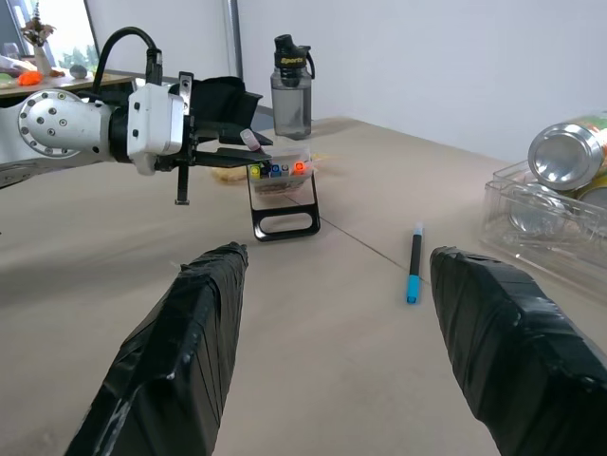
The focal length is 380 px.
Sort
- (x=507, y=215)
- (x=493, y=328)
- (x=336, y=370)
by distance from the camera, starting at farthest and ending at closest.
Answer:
1. (x=507, y=215)
2. (x=336, y=370)
3. (x=493, y=328)

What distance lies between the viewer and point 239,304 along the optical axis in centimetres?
9.5

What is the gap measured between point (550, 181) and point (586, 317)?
0.12m

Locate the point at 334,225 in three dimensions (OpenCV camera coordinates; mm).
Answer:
(42, -3, 444)

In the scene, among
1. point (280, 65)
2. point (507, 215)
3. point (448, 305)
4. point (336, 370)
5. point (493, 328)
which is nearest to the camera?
point (493, 328)

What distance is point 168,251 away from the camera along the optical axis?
40.7cm

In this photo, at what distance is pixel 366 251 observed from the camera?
395 millimetres

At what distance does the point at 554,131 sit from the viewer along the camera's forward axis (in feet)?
1.08

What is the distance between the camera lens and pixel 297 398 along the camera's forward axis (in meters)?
0.25

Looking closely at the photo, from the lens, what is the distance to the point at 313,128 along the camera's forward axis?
81.9 cm

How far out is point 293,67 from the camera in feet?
2.33

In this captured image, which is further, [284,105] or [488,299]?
[284,105]

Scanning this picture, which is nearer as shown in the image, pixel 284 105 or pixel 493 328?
pixel 493 328

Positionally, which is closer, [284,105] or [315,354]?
[315,354]

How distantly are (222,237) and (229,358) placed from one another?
358 mm

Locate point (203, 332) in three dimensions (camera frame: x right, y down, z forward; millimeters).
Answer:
(-16, 18, 64)

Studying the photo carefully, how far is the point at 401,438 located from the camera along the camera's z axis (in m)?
0.22

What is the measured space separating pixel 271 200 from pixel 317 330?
17.6 cm

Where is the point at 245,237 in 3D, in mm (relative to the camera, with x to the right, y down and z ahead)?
(-61, 11, 426)

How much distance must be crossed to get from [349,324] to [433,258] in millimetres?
214

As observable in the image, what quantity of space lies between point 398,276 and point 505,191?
0.13 meters

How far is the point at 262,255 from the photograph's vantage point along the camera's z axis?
15.60 inches

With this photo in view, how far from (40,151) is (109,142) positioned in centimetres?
5.2
